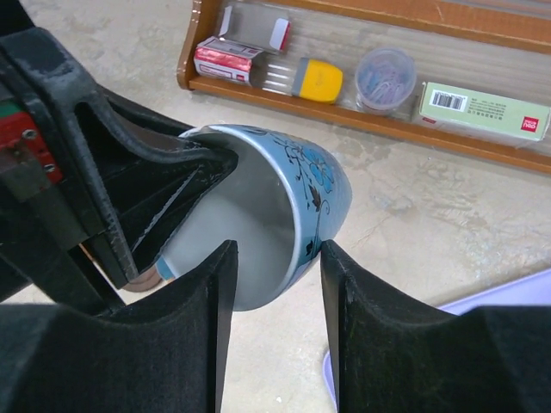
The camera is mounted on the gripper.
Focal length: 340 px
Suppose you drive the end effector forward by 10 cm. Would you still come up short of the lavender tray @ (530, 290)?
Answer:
no
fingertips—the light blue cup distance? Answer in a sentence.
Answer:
Measured at the fingertips, my distance to the light blue cup is 6.0 cm.
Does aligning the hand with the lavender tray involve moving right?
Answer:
yes
